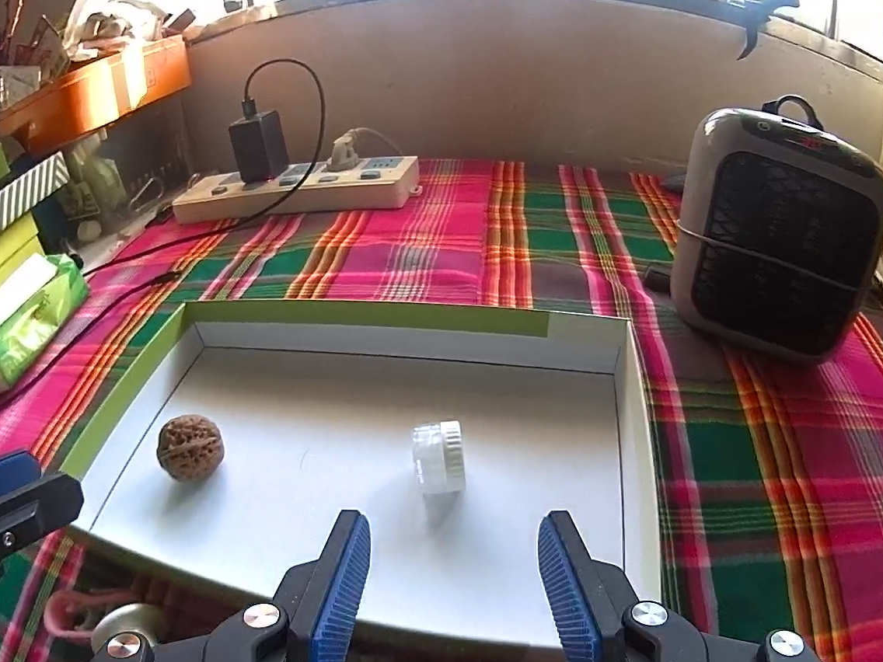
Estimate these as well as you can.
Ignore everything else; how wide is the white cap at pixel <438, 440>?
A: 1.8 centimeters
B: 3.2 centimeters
A

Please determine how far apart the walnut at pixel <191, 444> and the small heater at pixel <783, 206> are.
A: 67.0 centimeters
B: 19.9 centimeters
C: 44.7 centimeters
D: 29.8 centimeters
D

